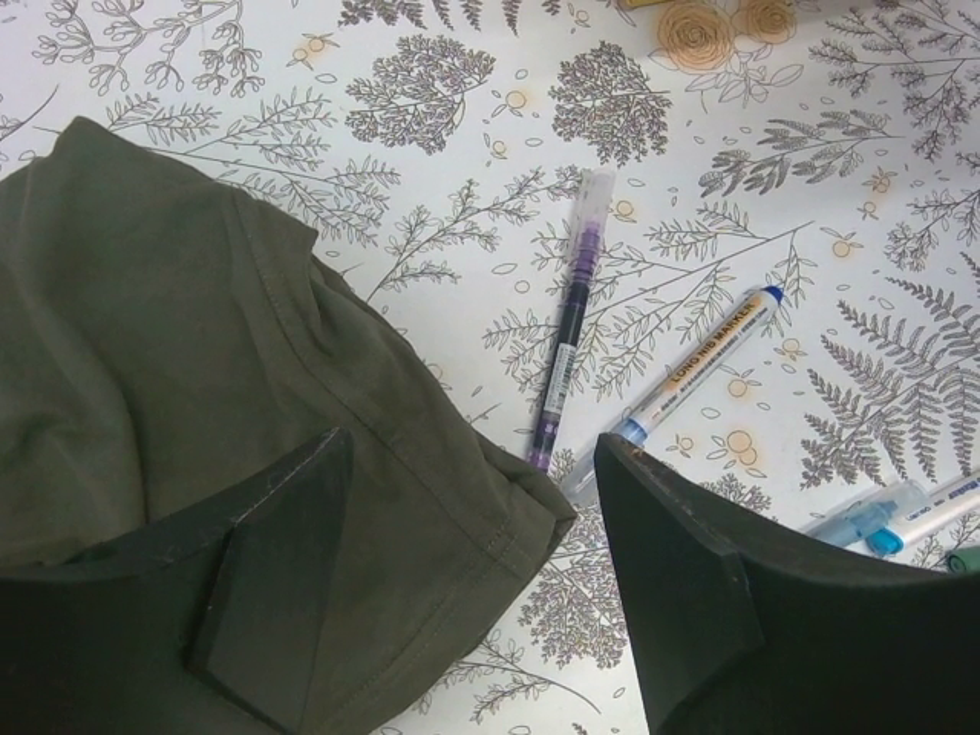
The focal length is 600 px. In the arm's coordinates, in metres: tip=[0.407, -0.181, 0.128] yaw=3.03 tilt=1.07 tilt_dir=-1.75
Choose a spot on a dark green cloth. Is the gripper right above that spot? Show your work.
Dark green cloth: pixel (230, 352)
Going straight down, the gripper lands at: (452, 459)
Offset right in the image: about -0.083 m
Offset up in the image: about 0.039 m
Image right, in the arm's axes = (cos(yaw), sin(yaw)) = (cos(3.03), sin(3.03)) = (-0.994, 0.111)
Image up, in the arm's axes = (-sin(yaw), cos(yaw)) = (-0.111, -0.994)
Move = offset right * image right + offset up * image up = -0.083 * (-0.994, 0.111) + 0.039 * (-0.111, -0.994) = (0.078, -0.048) m
Goal = tip + move = (0.407, -0.181) + (0.078, -0.048) = (0.485, -0.229) m
Distance to move = sqrt(0.078^2 + (-0.048)^2) = 0.092 m
Lined up (within 0.02 m)? 0.092 >= 0.02, so no
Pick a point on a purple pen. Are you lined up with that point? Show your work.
Purple pen: pixel (567, 339)
Going straight down, the gripper lands at: (452, 459)
Offset right in the image: about 0.050 m
Offset up in the image: about 0.053 m
Image right, in the arm's axes = (cos(yaw), sin(yaw)) = (cos(3.03), sin(3.03)) = (-0.994, 0.111)
Image up, in the arm's axes = (-sin(yaw), cos(yaw)) = (-0.111, -0.994)
Move = offset right * image right + offset up * image up = 0.050 * (-0.994, 0.111) + 0.053 * (-0.111, -0.994) = (-0.056, -0.047) m
Goal = tip + move = (0.407, -0.181) + (-0.056, -0.047) = (0.351, -0.228) m
Distance to move = sqrt((-0.056)^2 + (-0.047)^2) = 0.073 m
Lined up (within 0.02 m)? 0.073 >= 0.02, so no
